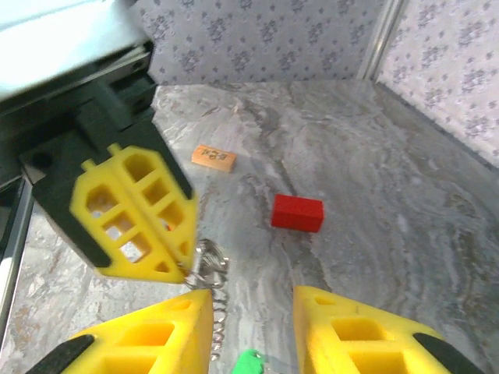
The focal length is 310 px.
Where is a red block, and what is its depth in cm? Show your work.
Location: (295, 213)
Opposite edges: (273, 209), (322, 217)
Apparent span = √((322 − 273)² + (217 − 209)²) = 50 px
Actual span ≈ 5.9 cm
Distance = focal length × actual span ÷ apparent span = 310 × 5.9 ÷ 50 = 36.6 cm
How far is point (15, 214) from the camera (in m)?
0.346
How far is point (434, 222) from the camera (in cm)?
41.8
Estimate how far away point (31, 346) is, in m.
0.253
